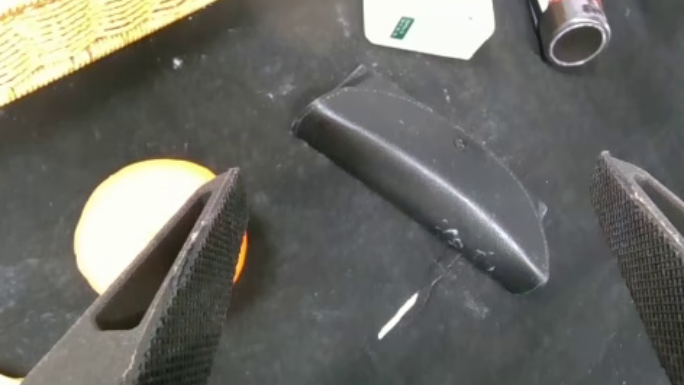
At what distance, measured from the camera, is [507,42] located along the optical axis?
1.181 ft

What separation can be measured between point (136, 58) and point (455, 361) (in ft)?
0.849

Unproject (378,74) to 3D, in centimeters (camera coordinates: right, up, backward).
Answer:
(2.6, 8.1, -31.9)

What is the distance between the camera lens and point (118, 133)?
26.6 centimetres

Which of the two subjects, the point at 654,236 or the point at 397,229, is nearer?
the point at 654,236

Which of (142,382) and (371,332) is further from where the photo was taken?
(371,332)

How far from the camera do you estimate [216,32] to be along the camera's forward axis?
0.298m

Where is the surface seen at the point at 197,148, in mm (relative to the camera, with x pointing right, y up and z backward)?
(-82, 25, -275)

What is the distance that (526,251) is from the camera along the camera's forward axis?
0.884 ft

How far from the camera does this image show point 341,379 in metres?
0.257

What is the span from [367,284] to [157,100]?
161mm

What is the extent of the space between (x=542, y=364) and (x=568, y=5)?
25.9 cm

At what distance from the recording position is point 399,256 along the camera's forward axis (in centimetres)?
28.7

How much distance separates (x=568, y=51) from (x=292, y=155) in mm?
240

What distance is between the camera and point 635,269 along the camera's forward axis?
102mm

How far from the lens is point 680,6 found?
1.425 feet

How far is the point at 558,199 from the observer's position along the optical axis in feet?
1.086

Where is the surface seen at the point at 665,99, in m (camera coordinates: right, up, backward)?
(0.289, 0.084, -0.392)

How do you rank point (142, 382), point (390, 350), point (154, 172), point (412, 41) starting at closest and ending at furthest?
1. point (142, 382)
2. point (154, 172)
3. point (390, 350)
4. point (412, 41)

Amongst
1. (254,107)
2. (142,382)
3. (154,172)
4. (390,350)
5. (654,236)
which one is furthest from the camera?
(254,107)

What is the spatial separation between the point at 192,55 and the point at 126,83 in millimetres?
40

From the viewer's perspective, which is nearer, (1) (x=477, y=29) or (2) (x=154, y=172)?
(2) (x=154, y=172)

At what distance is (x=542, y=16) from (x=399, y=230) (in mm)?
212
